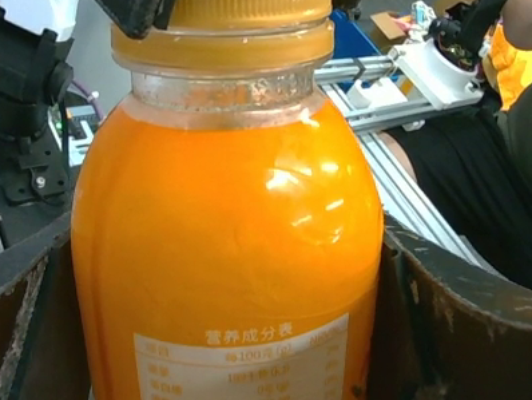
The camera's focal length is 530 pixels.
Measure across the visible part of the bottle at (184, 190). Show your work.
Actual size: about 5.6 cm
Edges: (76, 190), (376, 190)
Apparent size = 376 - 76 = 300 px
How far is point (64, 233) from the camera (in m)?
0.11
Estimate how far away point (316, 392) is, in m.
0.07
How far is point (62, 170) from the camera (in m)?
0.55
